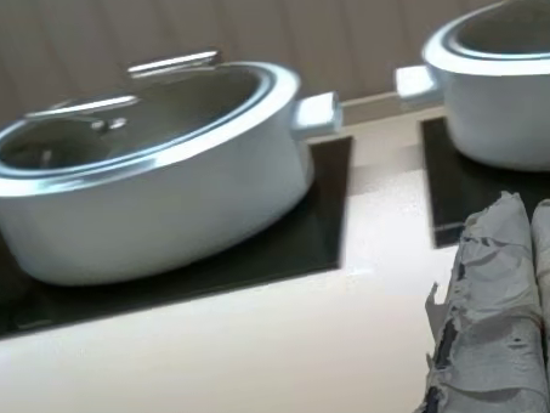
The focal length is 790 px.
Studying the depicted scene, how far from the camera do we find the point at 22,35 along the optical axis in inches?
44.52

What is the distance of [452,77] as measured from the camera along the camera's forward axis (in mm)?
746

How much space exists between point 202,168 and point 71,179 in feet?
0.359

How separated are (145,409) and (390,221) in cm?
28.6

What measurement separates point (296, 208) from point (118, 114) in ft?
0.880

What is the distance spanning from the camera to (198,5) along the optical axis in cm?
106.1

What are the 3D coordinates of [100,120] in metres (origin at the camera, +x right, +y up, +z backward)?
(-0.190, 0.095, -0.989)

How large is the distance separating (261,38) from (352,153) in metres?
0.219

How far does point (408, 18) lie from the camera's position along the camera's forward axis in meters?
1.018

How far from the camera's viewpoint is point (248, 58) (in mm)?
1073

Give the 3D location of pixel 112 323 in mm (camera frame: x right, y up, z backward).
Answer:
(-134, -102, -722)

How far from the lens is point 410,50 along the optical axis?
103.2 centimetres

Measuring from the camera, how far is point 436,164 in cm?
83.9

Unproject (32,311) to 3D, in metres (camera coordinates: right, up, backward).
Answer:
(-0.215, -0.099, -0.791)

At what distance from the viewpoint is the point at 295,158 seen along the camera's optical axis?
80.3 cm

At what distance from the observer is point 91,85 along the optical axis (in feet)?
3.725
